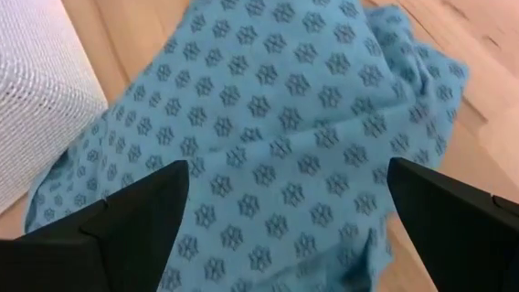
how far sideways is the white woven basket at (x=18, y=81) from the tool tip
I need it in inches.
7.2 to the left
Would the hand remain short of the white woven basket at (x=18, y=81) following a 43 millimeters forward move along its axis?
yes
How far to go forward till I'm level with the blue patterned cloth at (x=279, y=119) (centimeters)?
4.6
